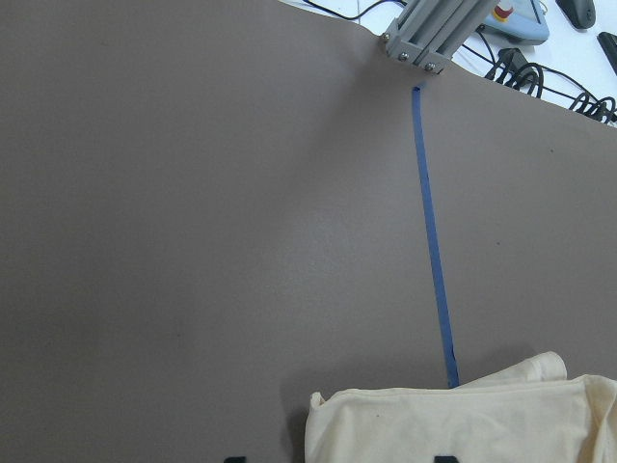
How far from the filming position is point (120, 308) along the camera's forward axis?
0.837ft

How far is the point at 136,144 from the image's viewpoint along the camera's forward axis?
302mm

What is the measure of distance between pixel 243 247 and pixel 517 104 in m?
0.386

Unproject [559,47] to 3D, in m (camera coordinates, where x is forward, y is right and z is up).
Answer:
(0.853, 0.479, 0.356)

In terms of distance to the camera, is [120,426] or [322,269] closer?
[120,426]

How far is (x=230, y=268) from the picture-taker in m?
0.291

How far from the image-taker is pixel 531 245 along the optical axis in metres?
0.419

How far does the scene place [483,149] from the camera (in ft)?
1.482

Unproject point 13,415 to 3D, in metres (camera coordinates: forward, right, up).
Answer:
(0.215, -0.143, -0.088)

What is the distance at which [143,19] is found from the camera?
348 mm

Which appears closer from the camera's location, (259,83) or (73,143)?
(73,143)

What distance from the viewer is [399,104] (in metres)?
0.428

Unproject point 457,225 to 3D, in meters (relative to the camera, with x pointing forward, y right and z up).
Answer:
(0.391, 0.130, 0.008)

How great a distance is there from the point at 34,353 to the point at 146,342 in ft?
0.179

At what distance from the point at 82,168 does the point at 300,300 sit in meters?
0.162

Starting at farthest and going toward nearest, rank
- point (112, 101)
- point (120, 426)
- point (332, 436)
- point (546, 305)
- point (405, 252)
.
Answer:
point (546, 305) → point (405, 252) → point (112, 101) → point (332, 436) → point (120, 426)

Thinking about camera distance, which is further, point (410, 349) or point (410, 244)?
point (410, 244)

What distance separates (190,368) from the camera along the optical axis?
25.6 cm

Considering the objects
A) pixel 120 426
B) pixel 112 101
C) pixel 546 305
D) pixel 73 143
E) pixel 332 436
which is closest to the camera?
pixel 120 426

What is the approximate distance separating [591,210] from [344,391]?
1.235ft

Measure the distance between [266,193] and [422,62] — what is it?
0.776 ft

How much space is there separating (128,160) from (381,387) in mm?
225

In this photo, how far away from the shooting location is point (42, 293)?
9.54 inches
